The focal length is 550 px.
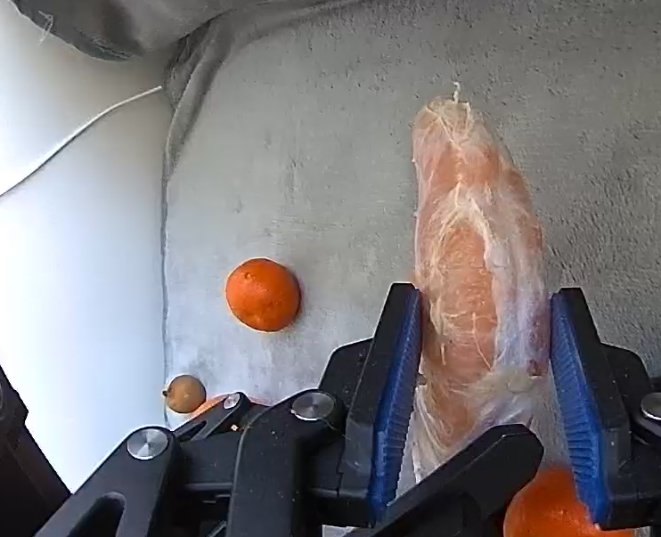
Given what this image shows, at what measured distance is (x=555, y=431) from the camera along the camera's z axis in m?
0.156

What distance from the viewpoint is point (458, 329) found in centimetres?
11.2

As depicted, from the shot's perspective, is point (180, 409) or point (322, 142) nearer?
point (322, 142)

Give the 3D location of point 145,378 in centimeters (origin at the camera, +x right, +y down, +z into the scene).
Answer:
(-16.1, 9.7, 44.8)

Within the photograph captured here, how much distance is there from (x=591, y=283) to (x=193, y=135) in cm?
30.8

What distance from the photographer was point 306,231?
27.4cm

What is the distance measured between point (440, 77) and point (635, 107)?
83 mm

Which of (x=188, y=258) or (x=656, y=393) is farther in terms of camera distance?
(x=188, y=258)

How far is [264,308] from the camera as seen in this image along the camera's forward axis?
272 mm

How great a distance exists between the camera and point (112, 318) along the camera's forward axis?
42.6cm

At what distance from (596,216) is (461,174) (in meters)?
0.062

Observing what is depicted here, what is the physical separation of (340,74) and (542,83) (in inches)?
4.41

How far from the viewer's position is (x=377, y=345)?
3.99 inches

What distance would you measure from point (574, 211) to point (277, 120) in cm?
18.2

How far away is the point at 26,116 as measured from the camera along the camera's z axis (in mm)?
353

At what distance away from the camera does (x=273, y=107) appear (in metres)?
0.298

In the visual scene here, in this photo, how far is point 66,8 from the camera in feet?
0.936

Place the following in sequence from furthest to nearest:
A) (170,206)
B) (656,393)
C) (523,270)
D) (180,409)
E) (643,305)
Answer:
(170,206) > (180,409) > (643,305) > (523,270) > (656,393)

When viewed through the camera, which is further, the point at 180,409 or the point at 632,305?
the point at 180,409

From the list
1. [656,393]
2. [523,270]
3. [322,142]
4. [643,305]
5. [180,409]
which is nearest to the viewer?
[656,393]

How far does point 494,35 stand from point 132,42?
0.254m

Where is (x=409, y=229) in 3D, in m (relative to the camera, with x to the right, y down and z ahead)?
(0.031, -0.016, 0.217)

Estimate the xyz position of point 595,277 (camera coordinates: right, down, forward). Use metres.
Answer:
(0.080, 0.005, 0.154)
